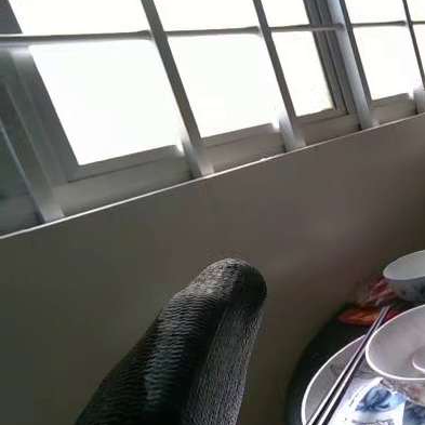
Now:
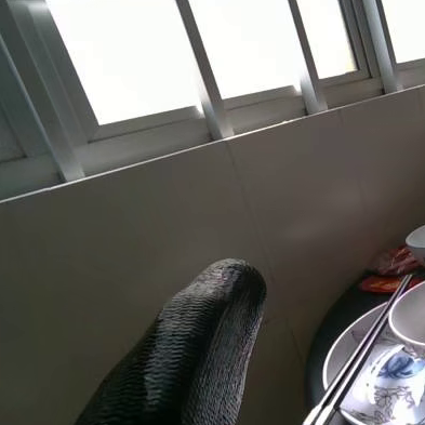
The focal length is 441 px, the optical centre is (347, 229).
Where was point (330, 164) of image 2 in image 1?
[308, 200]
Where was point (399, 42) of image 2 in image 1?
[374, 81]
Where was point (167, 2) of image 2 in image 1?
[148, 48]
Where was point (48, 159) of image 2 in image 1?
[27, 200]
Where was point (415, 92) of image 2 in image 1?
[391, 127]
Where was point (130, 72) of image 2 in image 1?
[110, 114]
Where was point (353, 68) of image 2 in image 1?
[329, 106]
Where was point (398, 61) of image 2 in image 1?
[373, 98]
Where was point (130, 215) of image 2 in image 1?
[109, 255]
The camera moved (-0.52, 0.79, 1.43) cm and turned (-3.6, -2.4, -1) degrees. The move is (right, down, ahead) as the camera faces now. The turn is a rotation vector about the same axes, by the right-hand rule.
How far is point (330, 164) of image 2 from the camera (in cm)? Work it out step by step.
Match in image 1: (308, 200)
Lens distortion: small
Without the rotation = (308, 200) rotated by (3.6, 2.4, 1) degrees = (327, 172)
Shift in y = 172 - 164 = 8 px, too small to triangulate
Depth by eye ≈ 64.4 cm
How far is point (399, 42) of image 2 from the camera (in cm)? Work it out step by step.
Match in image 1: (374, 81)
Lens distortion: small
Without the rotation = (374, 81) rotated by (3.6, 2.4, 1) degrees = (396, 50)
Shift in y = 50 - 42 = 8 px, too small to triangulate
Depth by eye ≈ 89.4 cm
